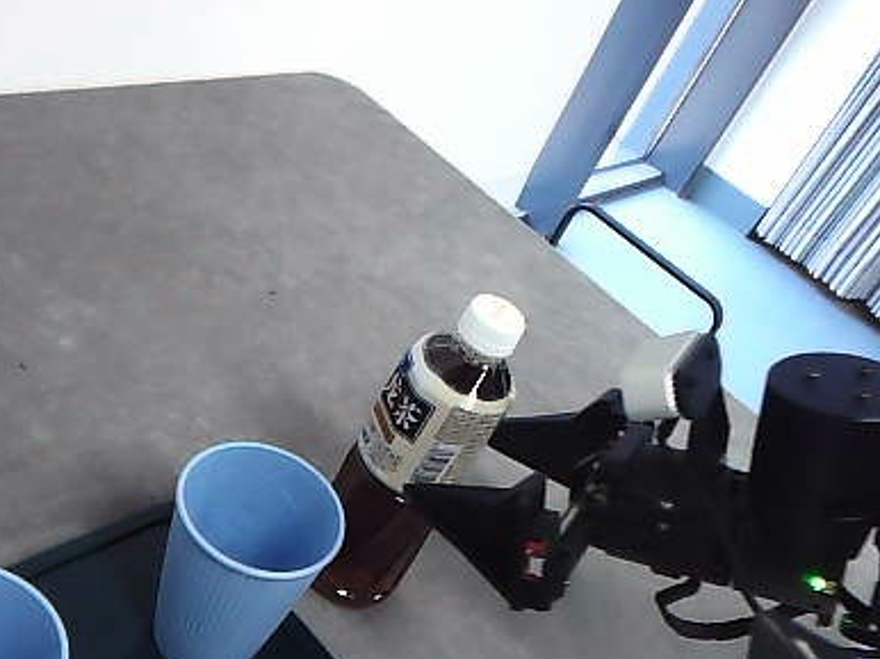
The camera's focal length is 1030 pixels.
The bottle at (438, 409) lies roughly 41.5 centimeters from the fingertips.
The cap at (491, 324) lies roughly 41.0 centimeters from the fingertips.
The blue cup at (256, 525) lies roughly 43.8 centimeters from the fingertips.
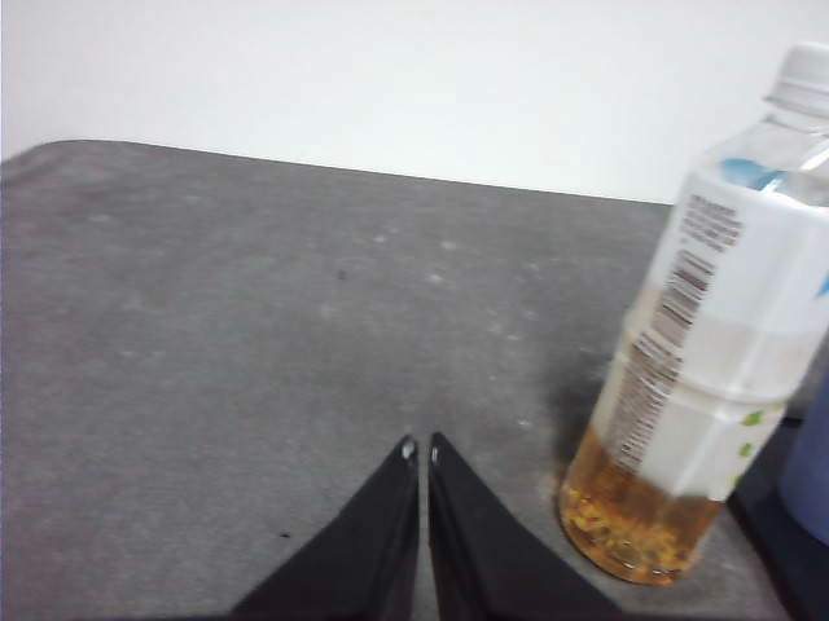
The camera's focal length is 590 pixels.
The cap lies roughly 15.5 centimeters from the fingertips.
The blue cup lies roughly 25.9 centimeters from the fingertips.
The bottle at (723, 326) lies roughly 12.8 centimeters from the fingertips.
